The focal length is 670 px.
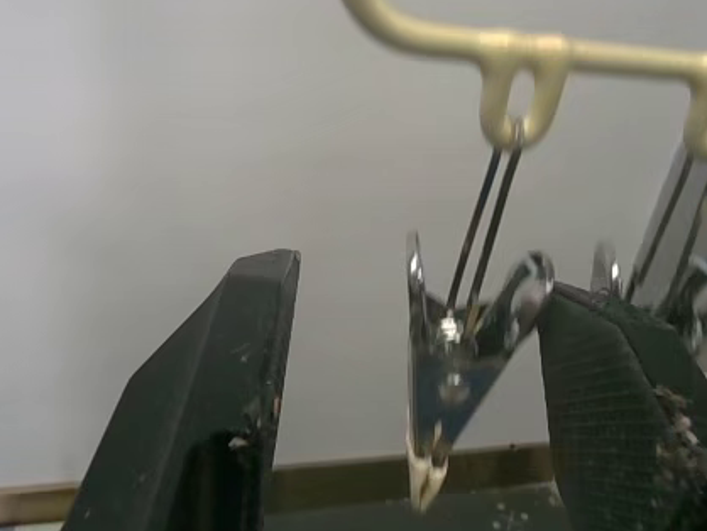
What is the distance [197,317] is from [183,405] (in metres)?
0.015

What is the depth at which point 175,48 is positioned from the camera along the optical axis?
539mm

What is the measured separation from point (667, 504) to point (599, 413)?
1.6 cm

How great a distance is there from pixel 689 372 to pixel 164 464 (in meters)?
0.057

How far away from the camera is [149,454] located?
0.209 ft

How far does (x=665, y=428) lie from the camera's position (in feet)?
0.219

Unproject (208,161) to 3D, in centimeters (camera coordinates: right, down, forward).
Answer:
(-12.9, -9.3, 59.4)

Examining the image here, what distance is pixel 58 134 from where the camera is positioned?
0.559 m

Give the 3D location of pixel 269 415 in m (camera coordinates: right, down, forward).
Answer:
(-0.009, 0.015, 0.069)

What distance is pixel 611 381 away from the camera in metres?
0.078

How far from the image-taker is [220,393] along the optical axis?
6.8 cm

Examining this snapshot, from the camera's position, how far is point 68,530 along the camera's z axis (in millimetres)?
61

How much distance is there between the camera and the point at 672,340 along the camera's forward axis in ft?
0.256

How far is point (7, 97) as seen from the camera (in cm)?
53.6

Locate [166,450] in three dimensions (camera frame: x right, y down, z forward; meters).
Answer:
(-0.018, 0.018, 0.063)
